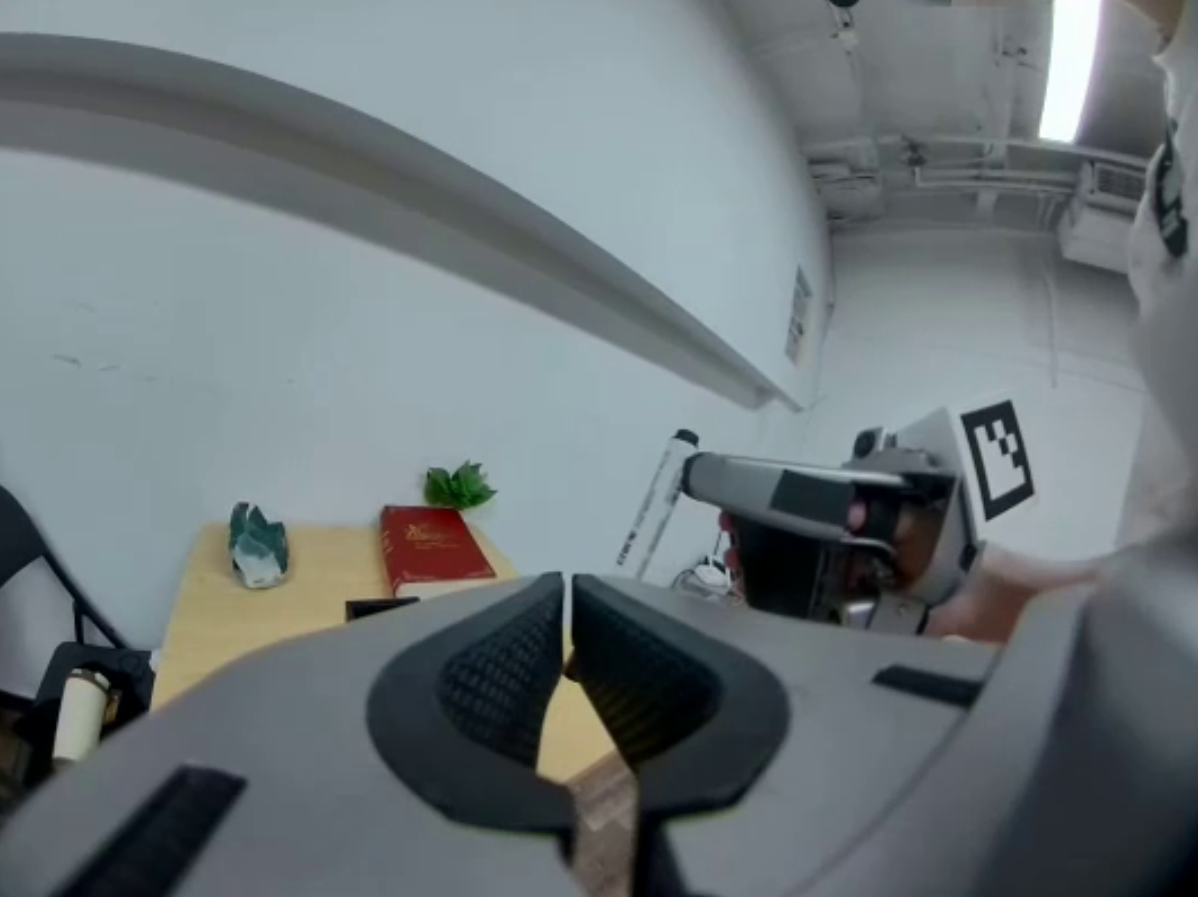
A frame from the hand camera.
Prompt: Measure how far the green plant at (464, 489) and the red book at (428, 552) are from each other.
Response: about 21.6 cm

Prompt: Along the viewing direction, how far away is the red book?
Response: about 58.9 cm

